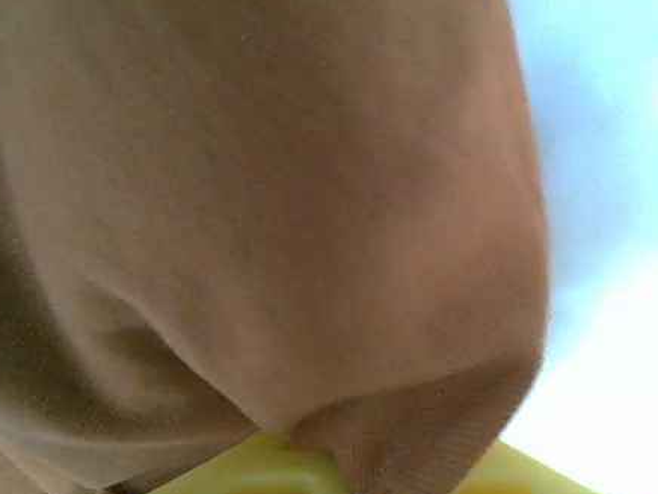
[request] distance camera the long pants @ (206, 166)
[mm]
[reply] 88 mm
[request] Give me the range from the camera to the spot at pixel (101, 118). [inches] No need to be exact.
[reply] 4 in
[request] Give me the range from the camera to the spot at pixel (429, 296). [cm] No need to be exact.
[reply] 8 cm
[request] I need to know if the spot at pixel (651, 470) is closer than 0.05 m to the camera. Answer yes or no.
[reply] No
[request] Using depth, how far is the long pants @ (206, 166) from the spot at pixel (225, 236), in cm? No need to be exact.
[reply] 1 cm
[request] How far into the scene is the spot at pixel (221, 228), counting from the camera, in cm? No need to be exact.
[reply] 9 cm
